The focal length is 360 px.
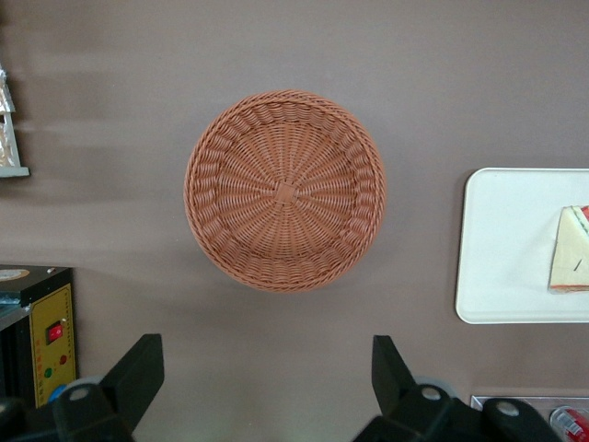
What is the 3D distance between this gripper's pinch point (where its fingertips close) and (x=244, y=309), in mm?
454

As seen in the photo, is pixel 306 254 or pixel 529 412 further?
pixel 306 254

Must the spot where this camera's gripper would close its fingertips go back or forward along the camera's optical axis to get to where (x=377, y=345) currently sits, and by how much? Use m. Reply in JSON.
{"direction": "back", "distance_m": 0.025}

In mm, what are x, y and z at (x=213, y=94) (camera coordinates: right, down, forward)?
(-127, -201, 545)

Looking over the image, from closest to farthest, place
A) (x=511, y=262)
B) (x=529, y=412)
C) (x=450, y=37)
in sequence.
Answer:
(x=529, y=412) → (x=450, y=37) → (x=511, y=262)

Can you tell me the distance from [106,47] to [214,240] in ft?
1.086

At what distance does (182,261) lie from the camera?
585 millimetres

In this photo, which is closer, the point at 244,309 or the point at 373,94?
the point at 373,94

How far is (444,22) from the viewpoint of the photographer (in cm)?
53.9

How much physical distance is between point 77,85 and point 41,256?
0.278m

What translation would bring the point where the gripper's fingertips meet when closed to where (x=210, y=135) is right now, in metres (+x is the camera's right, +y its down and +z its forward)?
(-0.110, -0.179, 0.337)

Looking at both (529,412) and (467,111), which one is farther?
(467,111)

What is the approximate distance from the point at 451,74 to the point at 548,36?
6.17 inches

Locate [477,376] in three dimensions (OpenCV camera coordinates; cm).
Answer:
(32.3, 26.9, 63.6)

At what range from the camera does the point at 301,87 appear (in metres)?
0.547

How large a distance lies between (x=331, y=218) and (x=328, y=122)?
5.85 inches

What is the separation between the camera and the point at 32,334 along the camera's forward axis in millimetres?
482

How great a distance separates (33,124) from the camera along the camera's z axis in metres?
0.543

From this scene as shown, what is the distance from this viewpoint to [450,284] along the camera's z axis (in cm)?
60.6

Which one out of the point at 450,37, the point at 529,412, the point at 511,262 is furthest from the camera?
the point at 511,262

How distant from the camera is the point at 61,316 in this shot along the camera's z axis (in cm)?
54.7

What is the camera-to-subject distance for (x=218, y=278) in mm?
591

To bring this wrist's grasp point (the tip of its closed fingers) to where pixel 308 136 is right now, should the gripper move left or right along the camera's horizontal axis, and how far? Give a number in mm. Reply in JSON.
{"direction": "right", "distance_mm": 30}

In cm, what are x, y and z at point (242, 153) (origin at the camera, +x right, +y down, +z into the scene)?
(-8.4, -11.2, 54.9)

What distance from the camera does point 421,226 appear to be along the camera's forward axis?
58.9 centimetres

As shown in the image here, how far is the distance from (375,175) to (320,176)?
0.088m

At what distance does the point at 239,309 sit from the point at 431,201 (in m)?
0.365
